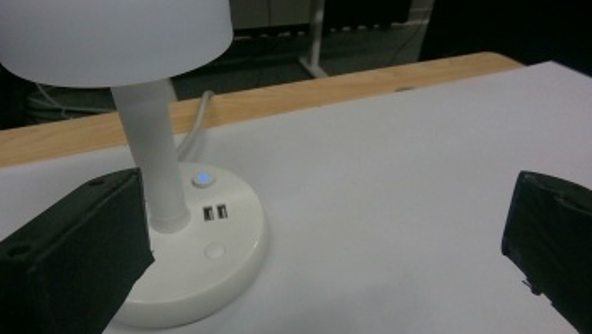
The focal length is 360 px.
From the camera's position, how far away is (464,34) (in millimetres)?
1153

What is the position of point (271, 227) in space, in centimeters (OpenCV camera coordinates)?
(-1.8, 4.4, 26.3)

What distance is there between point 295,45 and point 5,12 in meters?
2.068

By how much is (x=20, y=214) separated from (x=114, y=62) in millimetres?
205

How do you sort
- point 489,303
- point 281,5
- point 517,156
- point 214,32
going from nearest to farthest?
point 214,32 < point 489,303 < point 517,156 < point 281,5

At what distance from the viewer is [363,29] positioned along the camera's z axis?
2.304 m

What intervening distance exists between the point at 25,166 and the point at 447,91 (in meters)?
0.448

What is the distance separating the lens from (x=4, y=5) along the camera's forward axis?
0.368 feet

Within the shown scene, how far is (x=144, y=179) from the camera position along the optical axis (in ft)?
0.636

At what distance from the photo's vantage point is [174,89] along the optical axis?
1634 millimetres

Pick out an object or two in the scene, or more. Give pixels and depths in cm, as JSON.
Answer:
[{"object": "lit blue button", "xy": [203, 177], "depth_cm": 25.3}]

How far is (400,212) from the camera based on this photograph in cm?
28.3

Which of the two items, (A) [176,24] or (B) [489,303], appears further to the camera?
(B) [489,303]

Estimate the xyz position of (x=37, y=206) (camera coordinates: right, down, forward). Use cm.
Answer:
(-19.2, 2.9, 26.5)

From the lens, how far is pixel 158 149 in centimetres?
18.2

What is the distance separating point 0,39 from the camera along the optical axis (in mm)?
120

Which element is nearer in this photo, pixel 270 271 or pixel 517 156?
pixel 270 271

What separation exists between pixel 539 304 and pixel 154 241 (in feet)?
0.788
